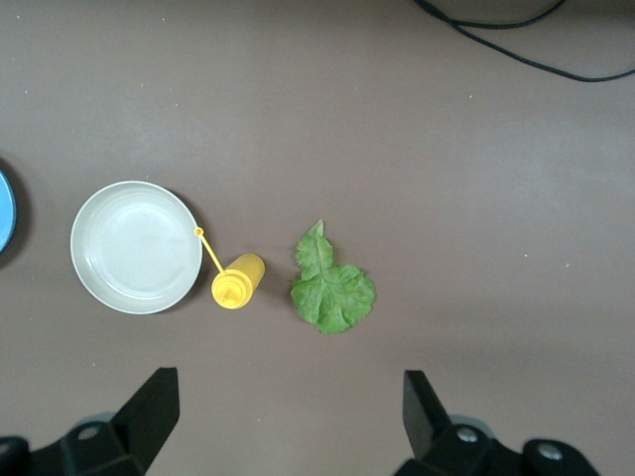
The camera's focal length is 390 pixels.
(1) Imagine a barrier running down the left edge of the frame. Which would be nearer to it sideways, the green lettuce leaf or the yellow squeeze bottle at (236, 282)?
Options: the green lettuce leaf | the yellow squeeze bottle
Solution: the yellow squeeze bottle
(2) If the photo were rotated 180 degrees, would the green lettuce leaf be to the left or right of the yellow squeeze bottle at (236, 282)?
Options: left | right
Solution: left
